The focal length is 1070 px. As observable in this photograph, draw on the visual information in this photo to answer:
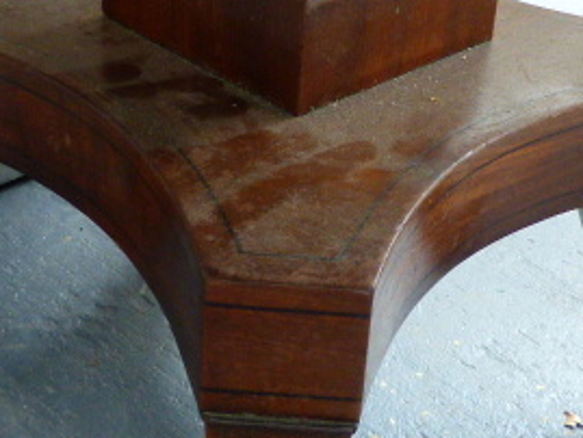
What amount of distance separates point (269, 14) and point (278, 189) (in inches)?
4.1

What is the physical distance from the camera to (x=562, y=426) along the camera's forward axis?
891 mm

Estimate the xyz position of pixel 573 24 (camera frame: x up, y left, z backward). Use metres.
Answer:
(0.13, -0.19, -0.71)

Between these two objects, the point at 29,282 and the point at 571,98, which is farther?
the point at 29,282

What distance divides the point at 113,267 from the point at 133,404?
0.19 metres

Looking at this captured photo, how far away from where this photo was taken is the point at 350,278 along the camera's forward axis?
1.48ft

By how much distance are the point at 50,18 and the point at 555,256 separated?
2.09 ft

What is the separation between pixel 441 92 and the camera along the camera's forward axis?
597 millimetres

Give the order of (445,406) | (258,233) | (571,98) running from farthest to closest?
(445,406) > (571,98) > (258,233)

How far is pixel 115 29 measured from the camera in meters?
0.65

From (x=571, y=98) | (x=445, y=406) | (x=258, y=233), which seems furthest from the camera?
(x=445, y=406)

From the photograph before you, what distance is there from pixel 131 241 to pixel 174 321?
7cm

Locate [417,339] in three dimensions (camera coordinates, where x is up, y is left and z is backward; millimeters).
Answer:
(-108, -114, -973)

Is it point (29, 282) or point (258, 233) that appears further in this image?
point (29, 282)

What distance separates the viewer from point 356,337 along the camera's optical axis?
458mm

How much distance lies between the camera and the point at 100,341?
3.08ft

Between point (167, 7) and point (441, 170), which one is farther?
point (167, 7)

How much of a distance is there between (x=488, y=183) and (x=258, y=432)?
0.61ft

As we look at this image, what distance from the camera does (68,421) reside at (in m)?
0.86

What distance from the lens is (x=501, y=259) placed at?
1096 mm

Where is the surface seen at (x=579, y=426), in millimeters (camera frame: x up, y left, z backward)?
(-169, -238, -891)

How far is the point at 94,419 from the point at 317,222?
44cm

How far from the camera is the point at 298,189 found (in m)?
0.50
